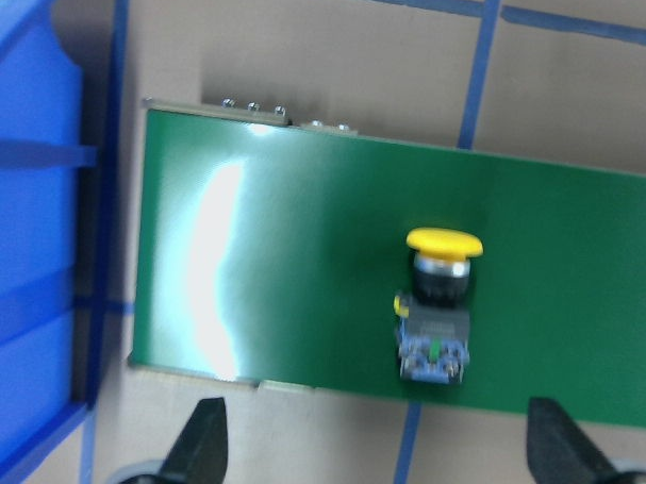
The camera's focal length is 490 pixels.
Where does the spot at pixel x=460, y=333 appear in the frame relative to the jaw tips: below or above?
above
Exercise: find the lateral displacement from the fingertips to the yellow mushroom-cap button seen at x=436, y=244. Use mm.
right 38 millimetres
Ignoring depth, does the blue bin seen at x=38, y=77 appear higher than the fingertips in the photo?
yes
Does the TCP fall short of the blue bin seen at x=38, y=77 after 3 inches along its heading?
yes
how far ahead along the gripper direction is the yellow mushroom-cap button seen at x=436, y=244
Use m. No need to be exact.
0.11 metres
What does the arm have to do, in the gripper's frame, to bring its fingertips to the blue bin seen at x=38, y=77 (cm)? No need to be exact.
left 19 centimetres; up 13 centimetres; forward 13 centimetres
